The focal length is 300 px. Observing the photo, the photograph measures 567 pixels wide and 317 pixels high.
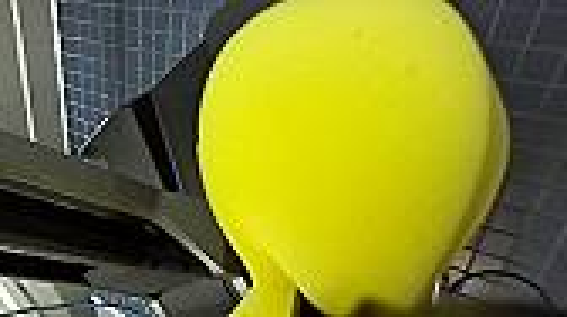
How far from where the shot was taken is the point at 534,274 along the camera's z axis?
545mm

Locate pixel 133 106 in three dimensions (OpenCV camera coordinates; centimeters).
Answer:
(-23.8, -9.2, 49.3)

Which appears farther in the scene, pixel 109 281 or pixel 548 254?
pixel 548 254

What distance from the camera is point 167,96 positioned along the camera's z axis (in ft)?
1.648

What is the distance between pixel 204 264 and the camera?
298 mm

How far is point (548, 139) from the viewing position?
48.6cm

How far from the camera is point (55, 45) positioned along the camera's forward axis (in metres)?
0.901

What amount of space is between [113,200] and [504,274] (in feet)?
2.229

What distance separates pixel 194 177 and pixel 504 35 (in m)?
0.556

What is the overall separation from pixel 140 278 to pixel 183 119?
257mm

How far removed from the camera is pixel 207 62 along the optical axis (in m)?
0.454

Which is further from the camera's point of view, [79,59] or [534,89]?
[79,59]

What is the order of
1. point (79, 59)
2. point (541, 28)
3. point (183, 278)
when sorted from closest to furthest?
point (183, 278) → point (541, 28) → point (79, 59)

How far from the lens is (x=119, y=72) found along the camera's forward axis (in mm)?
862

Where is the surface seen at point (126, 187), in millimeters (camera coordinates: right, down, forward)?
(-132, 23, 261)

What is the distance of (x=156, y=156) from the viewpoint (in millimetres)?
493

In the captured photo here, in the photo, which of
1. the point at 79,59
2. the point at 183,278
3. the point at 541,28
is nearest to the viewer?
the point at 183,278

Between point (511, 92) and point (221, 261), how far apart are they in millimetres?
535

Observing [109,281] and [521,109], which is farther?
[521,109]

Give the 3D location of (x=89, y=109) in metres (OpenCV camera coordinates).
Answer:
(-0.609, -0.169, 0.961)

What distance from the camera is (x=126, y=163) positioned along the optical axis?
20.26 inches

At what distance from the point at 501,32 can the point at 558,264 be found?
16.70 inches

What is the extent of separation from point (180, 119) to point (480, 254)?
0.620m
